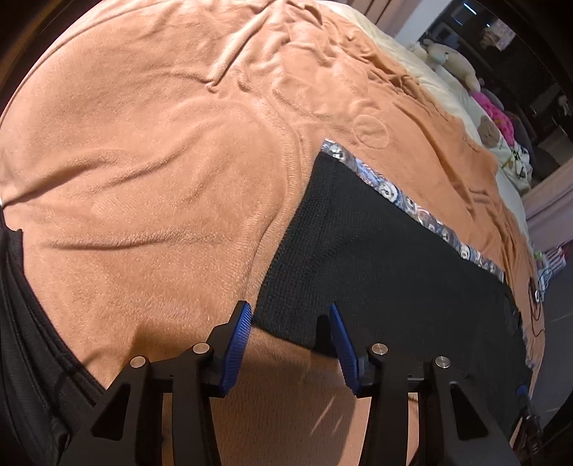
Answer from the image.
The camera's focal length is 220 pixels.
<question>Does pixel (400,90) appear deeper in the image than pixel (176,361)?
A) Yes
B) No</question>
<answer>A</answer>
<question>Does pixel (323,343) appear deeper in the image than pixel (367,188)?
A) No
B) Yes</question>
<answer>A</answer>
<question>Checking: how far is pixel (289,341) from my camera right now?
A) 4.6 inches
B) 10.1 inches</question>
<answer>A</answer>
